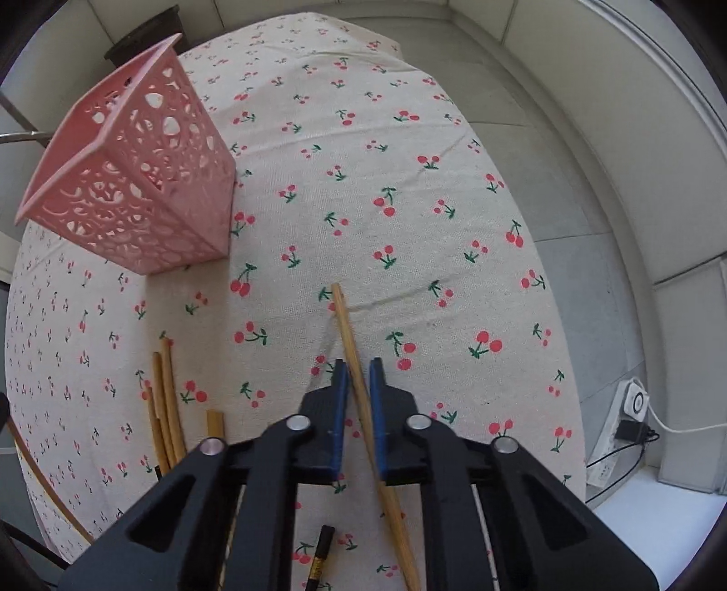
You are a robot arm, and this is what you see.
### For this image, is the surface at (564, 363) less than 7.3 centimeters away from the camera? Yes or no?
no

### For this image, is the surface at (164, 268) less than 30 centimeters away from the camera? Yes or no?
yes

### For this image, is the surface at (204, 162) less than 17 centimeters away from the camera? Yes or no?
yes

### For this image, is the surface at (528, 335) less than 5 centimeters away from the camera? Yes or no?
no

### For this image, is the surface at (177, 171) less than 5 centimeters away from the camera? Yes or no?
no

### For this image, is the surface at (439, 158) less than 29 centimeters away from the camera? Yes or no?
yes

